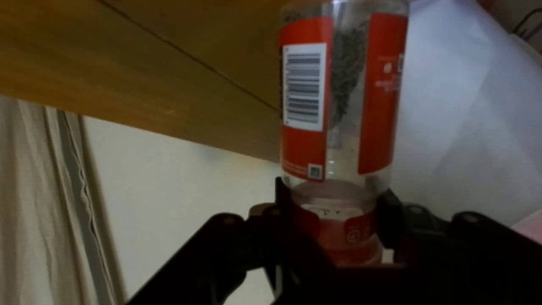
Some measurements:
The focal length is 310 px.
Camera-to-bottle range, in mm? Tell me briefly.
111 millimetres or so.
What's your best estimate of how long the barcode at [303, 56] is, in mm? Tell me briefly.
33 millimetres or so.
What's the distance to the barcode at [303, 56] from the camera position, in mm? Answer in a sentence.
The camera is 119 millimetres from the barcode at [303, 56].
